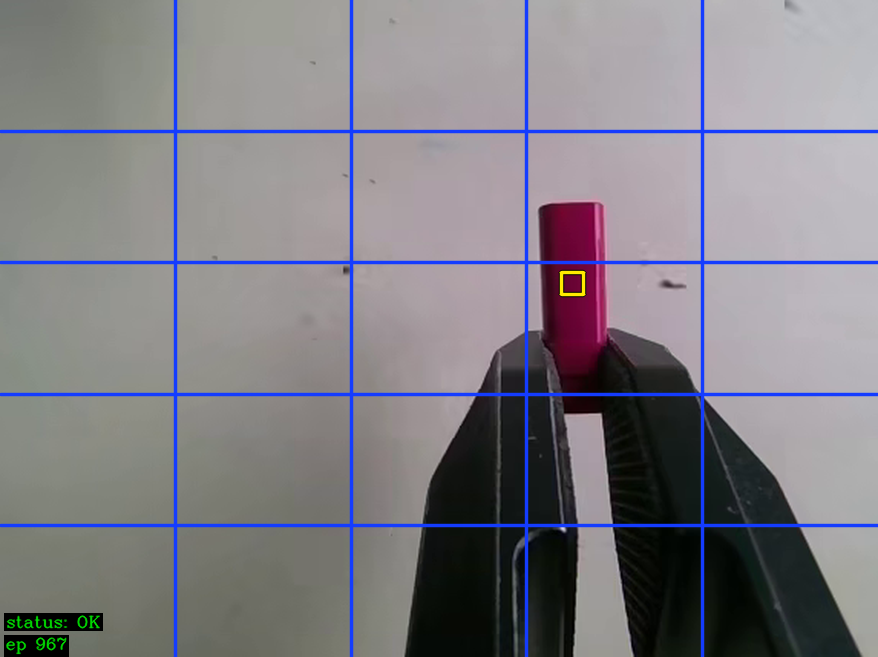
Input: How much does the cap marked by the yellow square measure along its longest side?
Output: 3cm.
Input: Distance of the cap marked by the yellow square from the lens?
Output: Its depth is about 9cm.
